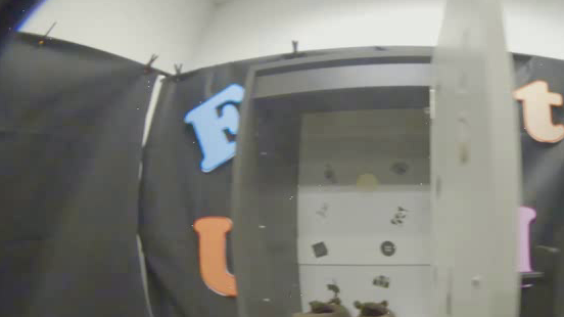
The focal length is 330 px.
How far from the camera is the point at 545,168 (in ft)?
2.769

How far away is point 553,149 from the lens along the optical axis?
0.850 metres

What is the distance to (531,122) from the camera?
0.907 meters

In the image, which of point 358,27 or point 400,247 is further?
point 358,27

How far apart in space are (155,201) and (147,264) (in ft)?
0.885

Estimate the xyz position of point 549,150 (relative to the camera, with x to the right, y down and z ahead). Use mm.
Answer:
(851, -83, 856)

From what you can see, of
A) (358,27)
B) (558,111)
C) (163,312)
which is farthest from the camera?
(358,27)

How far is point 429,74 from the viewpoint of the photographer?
526 millimetres

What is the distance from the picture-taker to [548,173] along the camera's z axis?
83.3cm

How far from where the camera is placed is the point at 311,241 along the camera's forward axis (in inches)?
32.88

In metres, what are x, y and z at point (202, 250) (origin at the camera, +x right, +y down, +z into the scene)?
(-0.300, 0.339, 1.149)

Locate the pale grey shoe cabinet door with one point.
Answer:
[473,222]

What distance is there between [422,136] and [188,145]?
932 millimetres

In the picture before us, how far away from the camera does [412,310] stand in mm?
687

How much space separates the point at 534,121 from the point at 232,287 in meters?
1.212

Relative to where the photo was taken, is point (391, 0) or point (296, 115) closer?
point (296, 115)

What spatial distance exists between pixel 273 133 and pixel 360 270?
43.3 cm

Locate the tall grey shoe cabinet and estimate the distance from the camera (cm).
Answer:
[269, 201], 72.8 cm

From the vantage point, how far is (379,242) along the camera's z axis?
0.767 meters
